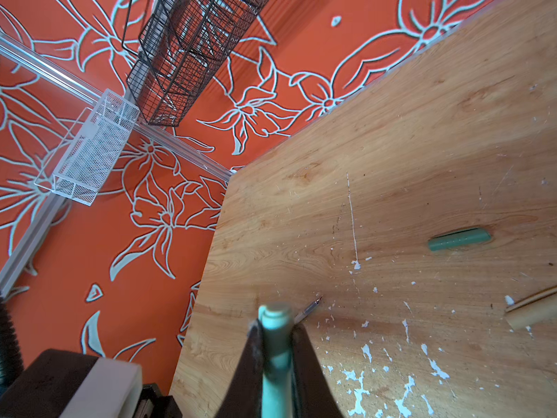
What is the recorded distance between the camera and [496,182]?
0.874 feet

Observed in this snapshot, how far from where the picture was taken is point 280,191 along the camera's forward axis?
60.7cm

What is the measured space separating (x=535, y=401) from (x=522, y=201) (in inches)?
6.63

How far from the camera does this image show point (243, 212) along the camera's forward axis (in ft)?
2.357

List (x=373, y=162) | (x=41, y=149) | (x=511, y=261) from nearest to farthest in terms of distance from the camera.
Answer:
(x=511, y=261) → (x=373, y=162) → (x=41, y=149)

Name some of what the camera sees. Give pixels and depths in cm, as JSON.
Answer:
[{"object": "dark green cap", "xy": [458, 240], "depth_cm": 26.7}, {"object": "tan cap", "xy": [548, 307], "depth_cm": 20.1}]

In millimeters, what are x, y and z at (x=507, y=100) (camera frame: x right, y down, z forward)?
(286, -127, 288)

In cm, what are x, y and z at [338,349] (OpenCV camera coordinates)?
(8.5, 18.5, 33.5)

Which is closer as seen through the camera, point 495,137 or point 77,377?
point 77,377

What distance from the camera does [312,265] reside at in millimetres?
429

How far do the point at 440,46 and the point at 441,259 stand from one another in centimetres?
34.7

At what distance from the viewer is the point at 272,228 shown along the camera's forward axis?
57.0cm

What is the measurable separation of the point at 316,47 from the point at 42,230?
749 mm

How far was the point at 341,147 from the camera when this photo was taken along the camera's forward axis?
0.491m

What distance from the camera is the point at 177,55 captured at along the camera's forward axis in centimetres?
54.5

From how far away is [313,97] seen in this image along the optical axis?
589mm

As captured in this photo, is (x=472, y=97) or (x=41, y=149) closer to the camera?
(x=472, y=97)

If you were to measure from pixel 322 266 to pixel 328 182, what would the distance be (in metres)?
0.165
